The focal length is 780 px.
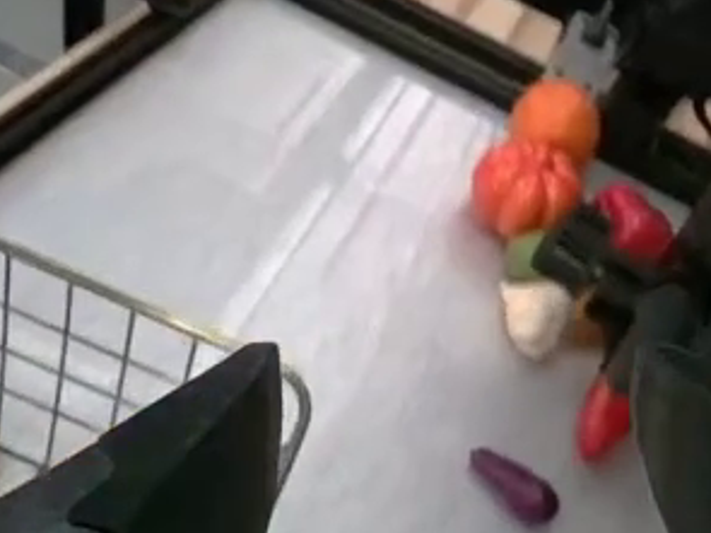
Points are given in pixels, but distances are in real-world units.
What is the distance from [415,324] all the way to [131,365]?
18.1 centimetres

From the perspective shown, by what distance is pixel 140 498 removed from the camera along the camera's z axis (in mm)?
65

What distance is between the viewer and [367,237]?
21.74 inches

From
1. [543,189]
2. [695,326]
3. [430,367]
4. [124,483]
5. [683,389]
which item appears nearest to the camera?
[124,483]

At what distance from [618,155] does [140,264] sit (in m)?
0.42

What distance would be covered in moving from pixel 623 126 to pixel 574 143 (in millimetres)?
89

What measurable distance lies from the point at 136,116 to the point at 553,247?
0.31 m

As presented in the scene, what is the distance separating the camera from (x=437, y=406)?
48.1 centimetres

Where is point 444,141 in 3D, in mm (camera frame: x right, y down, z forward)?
(74, -103, 639)

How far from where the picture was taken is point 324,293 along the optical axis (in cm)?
51.2

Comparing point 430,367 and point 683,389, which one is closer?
point 683,389

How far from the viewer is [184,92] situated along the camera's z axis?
0.59 m

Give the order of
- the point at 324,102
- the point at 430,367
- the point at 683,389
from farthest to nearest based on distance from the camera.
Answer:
the point at 324,102, the point at 430,367, the point at 683,389

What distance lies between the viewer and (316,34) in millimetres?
682

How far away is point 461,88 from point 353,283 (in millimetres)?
258

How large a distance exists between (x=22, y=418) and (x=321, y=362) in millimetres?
167

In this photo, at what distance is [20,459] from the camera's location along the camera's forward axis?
0.40m

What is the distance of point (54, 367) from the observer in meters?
0.43

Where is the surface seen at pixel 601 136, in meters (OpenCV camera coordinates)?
(0.214, -0.113, 0.668)

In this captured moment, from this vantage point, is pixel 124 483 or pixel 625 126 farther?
pixel 625 126

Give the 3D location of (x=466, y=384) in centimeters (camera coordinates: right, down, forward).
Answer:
(7.1, 7.5, 49.5)

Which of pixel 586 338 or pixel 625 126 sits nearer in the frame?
pixel 586 338

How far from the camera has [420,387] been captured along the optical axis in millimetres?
487
